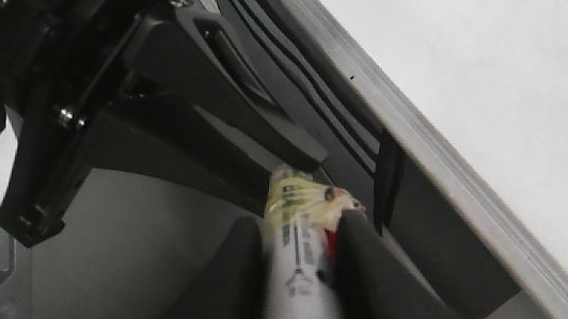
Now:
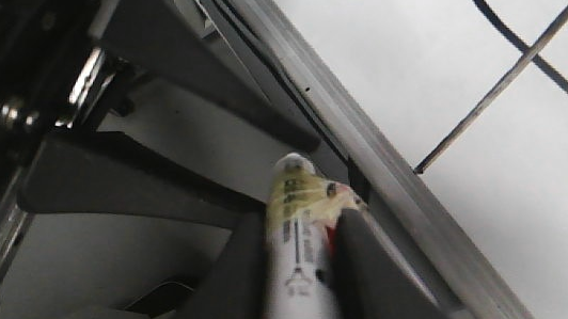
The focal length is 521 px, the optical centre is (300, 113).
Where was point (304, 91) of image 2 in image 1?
[349, 79]
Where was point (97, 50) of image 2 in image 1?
moved
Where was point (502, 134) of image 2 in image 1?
[531, 107]
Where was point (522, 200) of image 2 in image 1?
[550, 164]
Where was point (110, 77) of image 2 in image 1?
moved
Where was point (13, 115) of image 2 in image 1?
moved
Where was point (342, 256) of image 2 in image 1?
on the gripper
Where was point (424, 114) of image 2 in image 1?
[460, 93]
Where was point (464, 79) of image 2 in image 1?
[497, 60]
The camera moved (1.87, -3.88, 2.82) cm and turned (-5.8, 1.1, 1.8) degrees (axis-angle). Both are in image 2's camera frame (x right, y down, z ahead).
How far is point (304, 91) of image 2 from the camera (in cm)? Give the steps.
Same point in image 1: (349, 79)
Lens distortion: small
Corrected for the turn = (349, 79) rotated by (5.8, -1.1, -1.8) degrees = (338, 24)
Parallax in y = 24 - 91 = -67 px
Pixels from centre = 24 - 113 = -89 px
Depth = (focal length × move down - pixels from centre × move ahead) / parallax = (521 × (-3.88) - (-89) × 2.82) / (-67) = (-2021.48 - (-250.98)) / (-67) = -1770.5 / (-67) = 26.4 cm
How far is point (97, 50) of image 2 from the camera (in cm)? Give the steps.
Same point in image 1: it moved, so can't triangulate
Depth ≈ 16.1 cm
